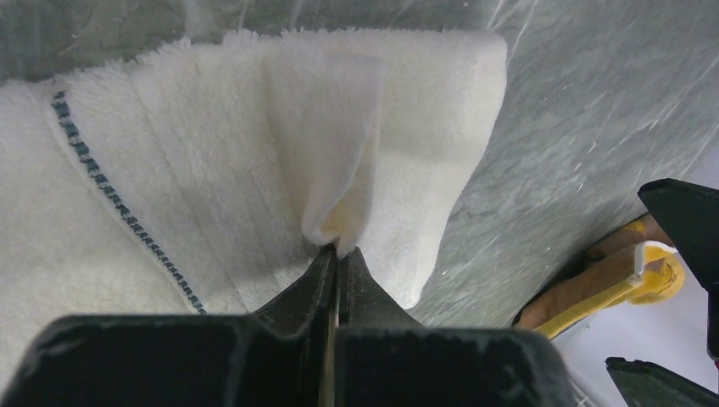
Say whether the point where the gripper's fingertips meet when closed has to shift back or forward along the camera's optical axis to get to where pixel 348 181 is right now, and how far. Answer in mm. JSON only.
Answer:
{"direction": "back", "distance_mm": 30}

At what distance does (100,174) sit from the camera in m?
0.092

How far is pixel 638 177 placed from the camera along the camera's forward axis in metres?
0.326

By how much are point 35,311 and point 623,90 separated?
292 mm

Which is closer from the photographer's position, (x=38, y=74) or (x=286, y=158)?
(x=38, y=74)

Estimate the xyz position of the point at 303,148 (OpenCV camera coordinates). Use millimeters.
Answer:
(-17, -18, 113)

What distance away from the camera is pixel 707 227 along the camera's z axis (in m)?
0.162

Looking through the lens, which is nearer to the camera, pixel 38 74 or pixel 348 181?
pixel 38 74

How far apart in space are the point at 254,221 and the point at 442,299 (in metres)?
0.179

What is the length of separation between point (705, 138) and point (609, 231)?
124mm

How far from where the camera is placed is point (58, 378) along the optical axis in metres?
0.031

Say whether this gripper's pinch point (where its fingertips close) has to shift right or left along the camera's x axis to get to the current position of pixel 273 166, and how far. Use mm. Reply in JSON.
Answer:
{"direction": "left", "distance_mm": 21}

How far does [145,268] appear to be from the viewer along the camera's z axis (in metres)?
0.114

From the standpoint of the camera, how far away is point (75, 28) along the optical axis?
77mm

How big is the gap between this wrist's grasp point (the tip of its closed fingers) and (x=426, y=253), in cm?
5.6

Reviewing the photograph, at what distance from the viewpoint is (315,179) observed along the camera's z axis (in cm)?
11.9

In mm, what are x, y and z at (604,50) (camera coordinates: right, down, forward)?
(122, -77, 180)

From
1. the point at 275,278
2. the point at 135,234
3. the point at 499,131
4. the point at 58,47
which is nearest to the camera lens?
the point at 58,47

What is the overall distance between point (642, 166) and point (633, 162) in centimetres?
2.4

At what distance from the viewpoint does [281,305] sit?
0.084 metres

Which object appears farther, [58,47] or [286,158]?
[286,158]

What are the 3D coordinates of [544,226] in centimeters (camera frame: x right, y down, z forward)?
(14.3, 1.6, 28.0)

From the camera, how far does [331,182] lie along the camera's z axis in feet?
0.392

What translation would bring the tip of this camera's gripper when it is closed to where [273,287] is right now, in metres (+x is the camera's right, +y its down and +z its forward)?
(-0.029, 0.016, 0.002)

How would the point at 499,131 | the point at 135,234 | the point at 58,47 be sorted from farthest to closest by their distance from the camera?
the point at 499,131 → the point at 135,234 → the point at 58,47

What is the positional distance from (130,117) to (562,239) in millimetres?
333
